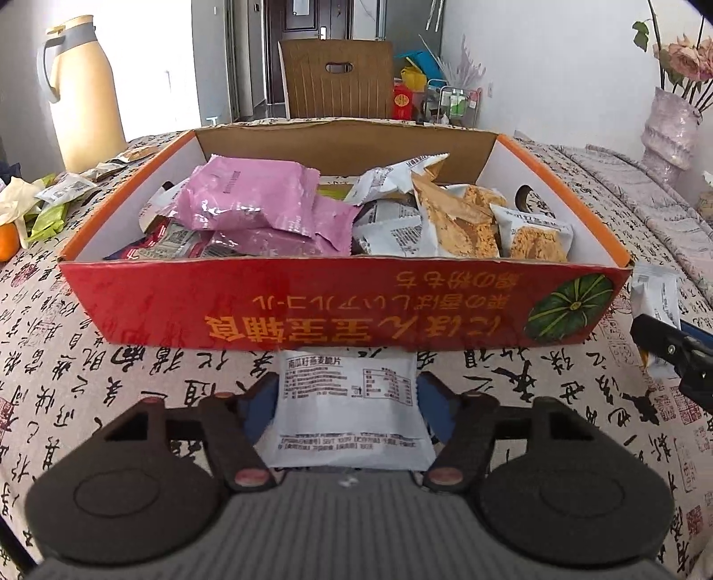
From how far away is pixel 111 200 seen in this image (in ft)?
0.56

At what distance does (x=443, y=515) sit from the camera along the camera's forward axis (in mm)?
48

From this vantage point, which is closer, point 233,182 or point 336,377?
point 336,377

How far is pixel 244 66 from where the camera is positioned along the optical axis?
2.93 m

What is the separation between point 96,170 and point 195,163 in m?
0.27

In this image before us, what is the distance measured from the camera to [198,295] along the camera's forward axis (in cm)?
14.2

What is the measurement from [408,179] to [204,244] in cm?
14.5

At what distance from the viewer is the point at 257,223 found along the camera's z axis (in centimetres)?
17.4

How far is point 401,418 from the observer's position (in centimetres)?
14.3

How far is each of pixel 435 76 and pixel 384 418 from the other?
2.61 m

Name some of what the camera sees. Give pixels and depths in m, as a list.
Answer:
- white snack packet [350,413]: 0.141 m
- red box [312,308]: 0.150 m

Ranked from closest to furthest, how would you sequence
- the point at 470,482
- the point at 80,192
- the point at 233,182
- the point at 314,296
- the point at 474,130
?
the point at 470,482 → the point at 314,296 → the point at 233,182 → the point at 474,130 → the point at 80,192

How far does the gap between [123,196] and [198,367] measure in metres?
0.13

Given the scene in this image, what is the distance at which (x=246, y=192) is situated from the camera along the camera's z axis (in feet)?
0.57

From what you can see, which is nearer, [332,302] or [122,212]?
[332,302]

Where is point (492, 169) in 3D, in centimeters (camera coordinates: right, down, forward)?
(14.8, -13.4, 30.7)

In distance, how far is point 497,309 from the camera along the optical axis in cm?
15.5

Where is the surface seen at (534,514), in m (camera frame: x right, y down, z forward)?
(0.032, 0.038, 0.043)
